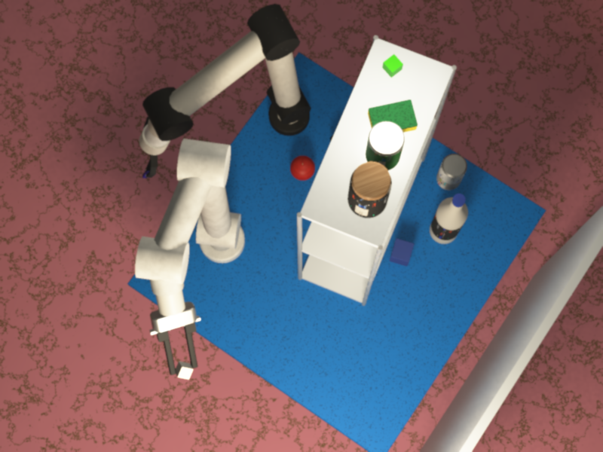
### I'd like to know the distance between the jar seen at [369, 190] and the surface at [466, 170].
About 0.77 m apart.

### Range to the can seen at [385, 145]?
2.21 m.

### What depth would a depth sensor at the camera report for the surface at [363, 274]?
About 2.59 m.

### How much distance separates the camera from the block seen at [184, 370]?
The block seen at [184, 370] sits about 2.49 m away.

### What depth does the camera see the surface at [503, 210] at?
The camera is 2.97 m from the surface at [503, 210].

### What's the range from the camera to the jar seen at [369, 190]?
Somewhere near 2.16 m.

